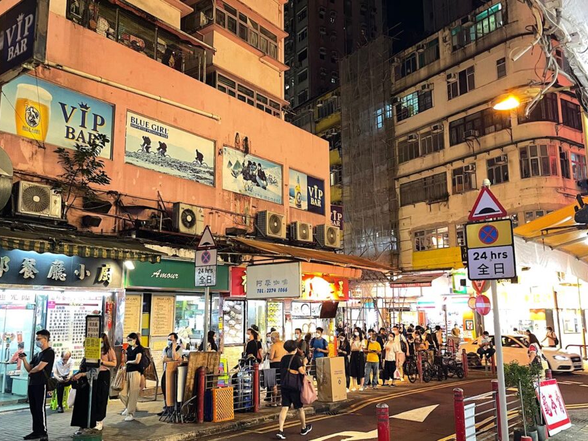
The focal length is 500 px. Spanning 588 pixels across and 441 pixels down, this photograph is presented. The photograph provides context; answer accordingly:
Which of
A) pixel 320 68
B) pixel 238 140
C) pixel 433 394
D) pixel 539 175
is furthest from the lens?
pixel 320 68

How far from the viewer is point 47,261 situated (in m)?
11.4

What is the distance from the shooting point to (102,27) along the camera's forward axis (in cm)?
1416

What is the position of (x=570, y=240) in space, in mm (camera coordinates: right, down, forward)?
(7132, 525, 13387)

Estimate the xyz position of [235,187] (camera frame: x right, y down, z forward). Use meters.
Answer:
(-1.98, -1.13, 16.97)

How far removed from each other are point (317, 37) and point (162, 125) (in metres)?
46.7

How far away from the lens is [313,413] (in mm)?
11767

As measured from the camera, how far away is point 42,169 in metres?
11.5

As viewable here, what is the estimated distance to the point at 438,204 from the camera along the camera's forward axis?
3201 cm

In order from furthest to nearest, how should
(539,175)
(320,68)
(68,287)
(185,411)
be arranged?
(320,68) → (539,175) → (68,287) → (185,411)

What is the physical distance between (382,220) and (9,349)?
26.2 m

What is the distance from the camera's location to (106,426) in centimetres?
969

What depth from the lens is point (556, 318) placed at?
2551 centimetres

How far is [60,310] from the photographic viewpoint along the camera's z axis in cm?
1206

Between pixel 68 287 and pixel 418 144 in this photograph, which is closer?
pixel 68 287

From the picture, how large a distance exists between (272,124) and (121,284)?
8.86 meters

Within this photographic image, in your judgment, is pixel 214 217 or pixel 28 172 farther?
pixel 214 217

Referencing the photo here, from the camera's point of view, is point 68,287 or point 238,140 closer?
point 68,287

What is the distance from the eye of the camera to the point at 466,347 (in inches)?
882

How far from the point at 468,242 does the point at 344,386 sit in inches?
309

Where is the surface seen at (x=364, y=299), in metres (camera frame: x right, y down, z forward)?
(3.84, 4.30, 27.61)

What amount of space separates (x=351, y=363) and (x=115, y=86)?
34.5 feet

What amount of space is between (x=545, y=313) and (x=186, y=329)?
19.2m
